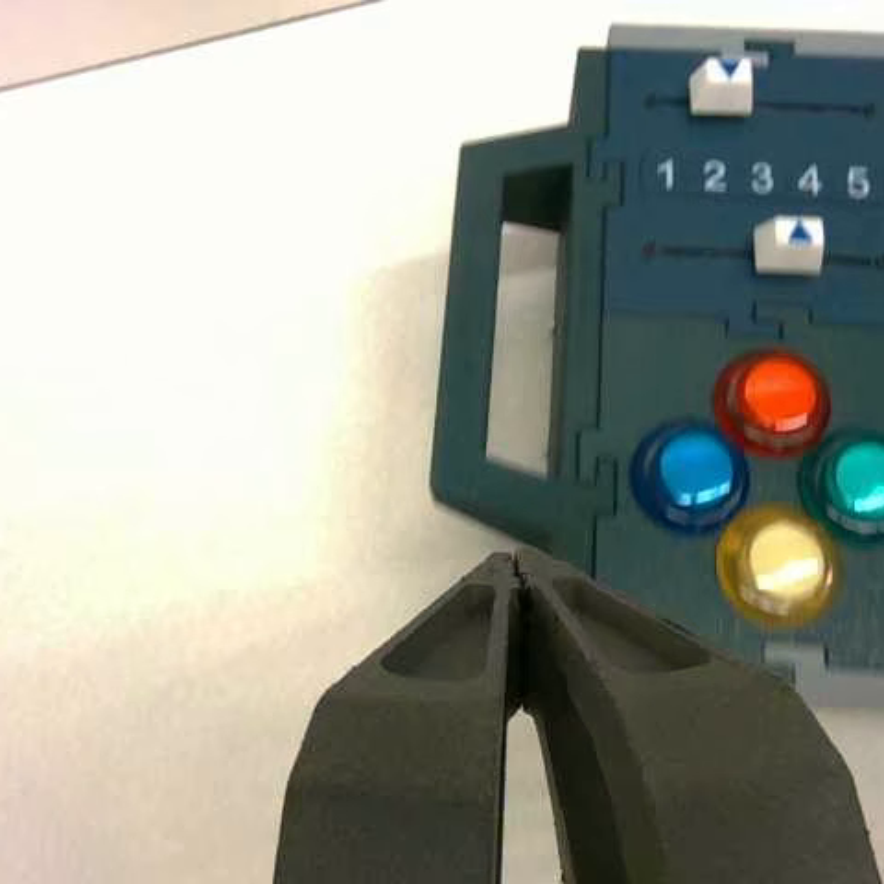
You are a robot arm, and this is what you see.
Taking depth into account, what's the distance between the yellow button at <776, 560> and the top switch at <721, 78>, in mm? 148
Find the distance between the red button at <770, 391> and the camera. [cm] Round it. 22
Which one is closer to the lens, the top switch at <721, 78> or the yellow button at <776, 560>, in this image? yellow button
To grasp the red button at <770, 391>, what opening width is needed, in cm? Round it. 3
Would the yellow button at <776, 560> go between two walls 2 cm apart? no
